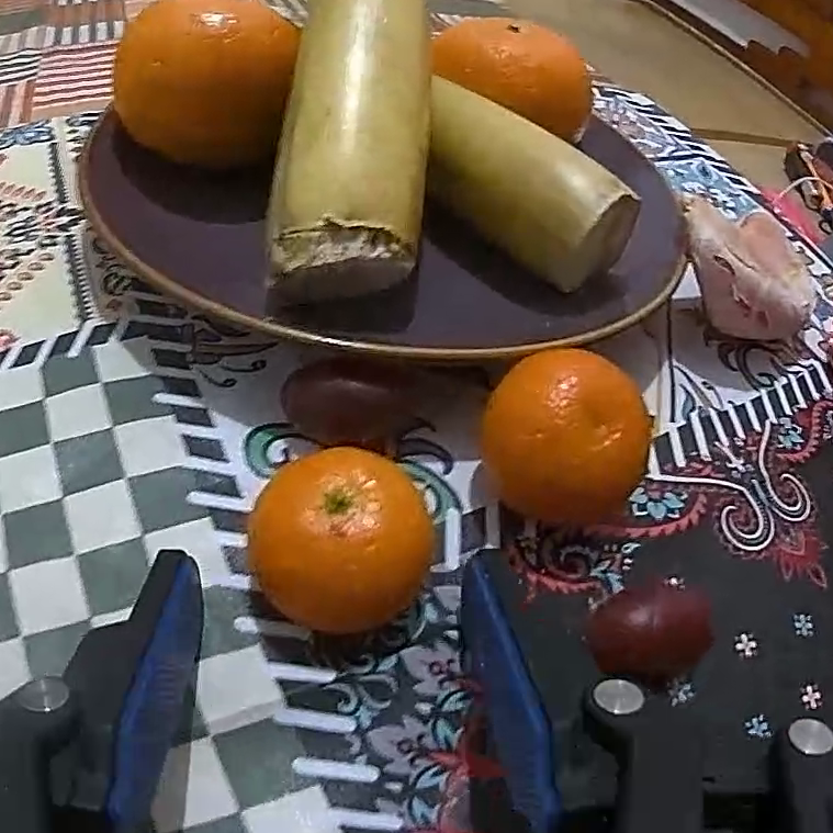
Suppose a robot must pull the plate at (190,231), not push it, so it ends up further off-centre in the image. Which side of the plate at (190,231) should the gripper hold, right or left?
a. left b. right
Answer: a. left
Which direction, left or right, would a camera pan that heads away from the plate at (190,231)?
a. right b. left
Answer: a. right
